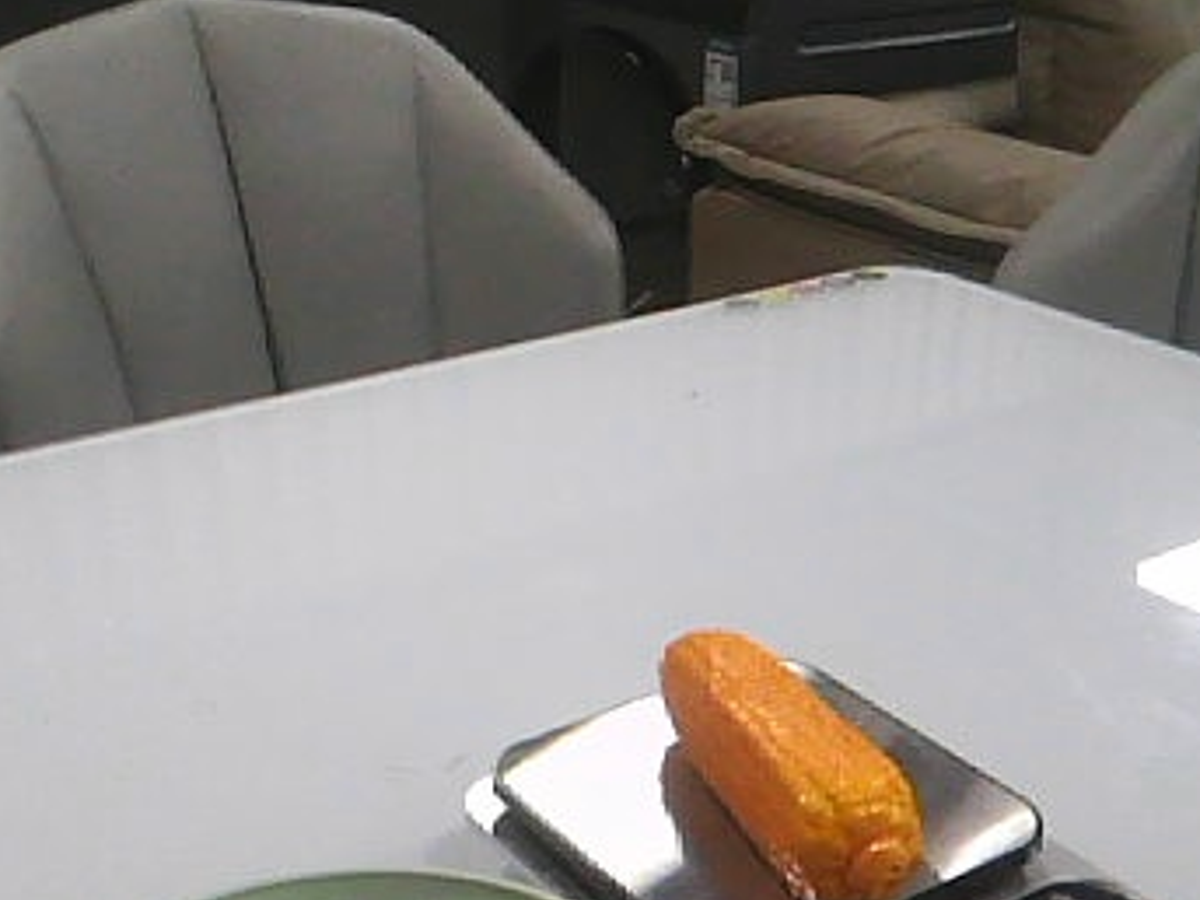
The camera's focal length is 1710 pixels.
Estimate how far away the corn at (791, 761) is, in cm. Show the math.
True size ≈ 4.4 cm
Edge pixels: (731, 811), (845, 718)
Size in pixels = √((845 − 731)² + (811 − 718)²) = 147 px
Distance from the camera = focal length × true size ÷ size in pixels = 1710 × 4.4 ÷ 147 = 51.2 cm
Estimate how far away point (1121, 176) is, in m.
1.175
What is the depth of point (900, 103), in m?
2.161
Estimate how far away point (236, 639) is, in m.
0.721
